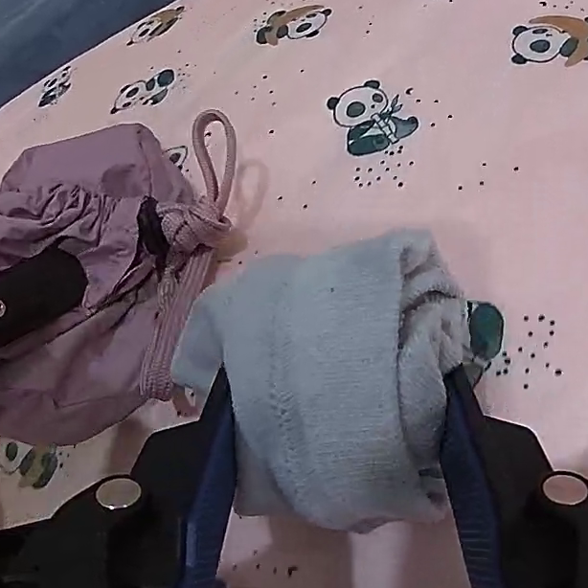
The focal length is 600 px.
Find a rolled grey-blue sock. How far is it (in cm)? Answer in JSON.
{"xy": [327, 360], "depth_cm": 10.7}
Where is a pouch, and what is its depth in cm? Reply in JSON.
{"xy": [50, 206], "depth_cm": 16.1}
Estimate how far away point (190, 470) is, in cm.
8.5
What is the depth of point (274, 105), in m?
0.216
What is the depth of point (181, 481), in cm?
8.2
